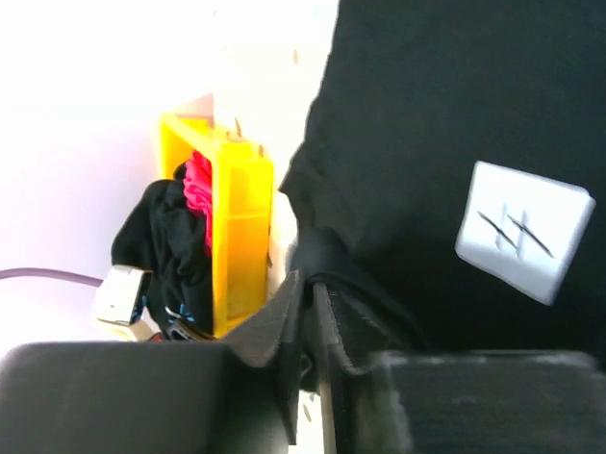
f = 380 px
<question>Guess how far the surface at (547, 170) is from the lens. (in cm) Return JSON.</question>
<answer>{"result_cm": 15.0}</answer>
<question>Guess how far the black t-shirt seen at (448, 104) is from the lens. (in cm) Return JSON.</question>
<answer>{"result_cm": 18.9}</answer>
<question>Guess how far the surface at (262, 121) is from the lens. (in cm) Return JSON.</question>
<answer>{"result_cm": 38.3}</answer>
